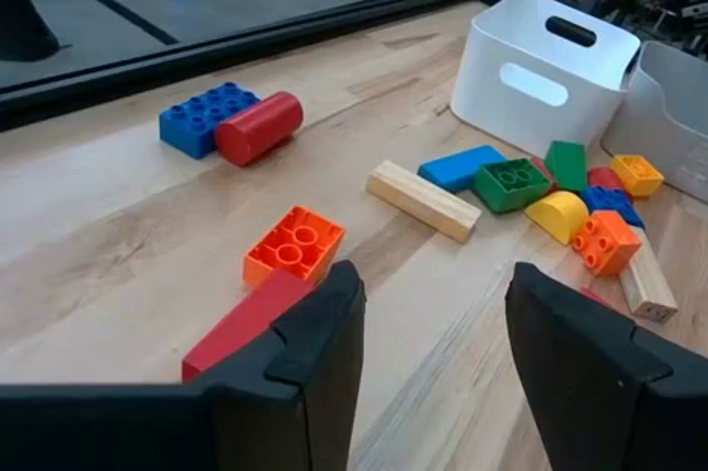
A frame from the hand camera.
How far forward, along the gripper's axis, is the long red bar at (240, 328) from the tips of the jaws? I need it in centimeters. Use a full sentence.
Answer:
The fingertips would draw even with the long red bar at (240, 328) after a forward move of 7.7 cm.
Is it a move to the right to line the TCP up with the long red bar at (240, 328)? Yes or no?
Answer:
no
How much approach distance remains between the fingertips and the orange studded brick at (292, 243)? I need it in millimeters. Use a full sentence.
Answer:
The approach depth from the fingertips to the orange studded brick at (292, 243) is about 138 mm.
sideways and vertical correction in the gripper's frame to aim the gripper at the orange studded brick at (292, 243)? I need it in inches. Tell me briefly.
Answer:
Go 2.4 in left and 2.1 in down.
